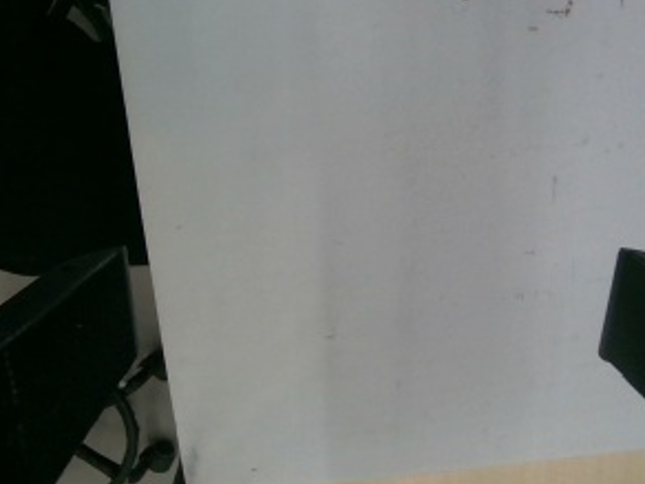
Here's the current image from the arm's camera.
Question: Does the white sheet at (429, 193) sit beyond the 400 millimeters mark from the camera? Not visible? Then just say absent.
Answer: No.

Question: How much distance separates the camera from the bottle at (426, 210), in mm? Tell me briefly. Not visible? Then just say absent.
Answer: absent

Question: Check which of the spot at (511, 153) and the spot at (3, 87) is farther from the camera. Tell me briefly.
Answer: The spot at (3, 87), it's more distant.

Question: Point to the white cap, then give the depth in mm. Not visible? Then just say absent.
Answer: absent

